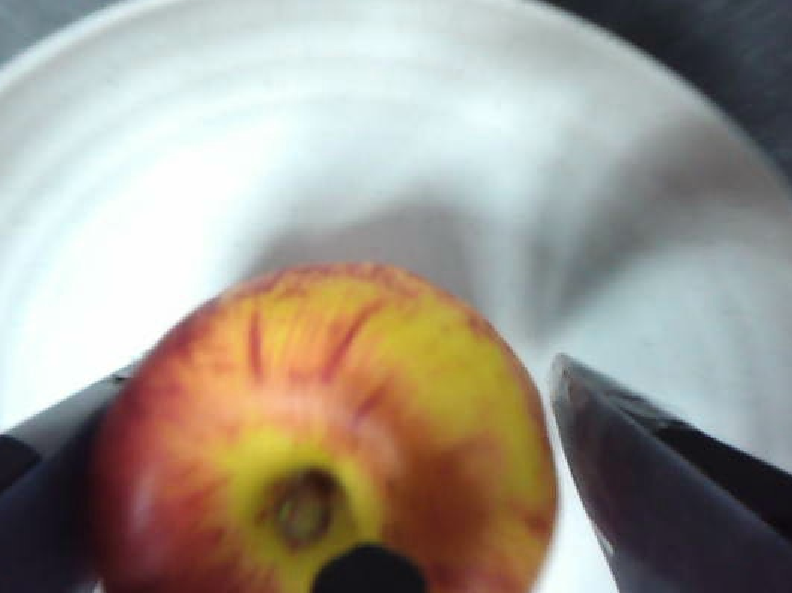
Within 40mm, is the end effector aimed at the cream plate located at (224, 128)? no
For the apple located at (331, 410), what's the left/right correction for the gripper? left by 3mm
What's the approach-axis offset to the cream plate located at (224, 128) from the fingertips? ~16mm
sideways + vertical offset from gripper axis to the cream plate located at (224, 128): left by 26mm and up by 46mm
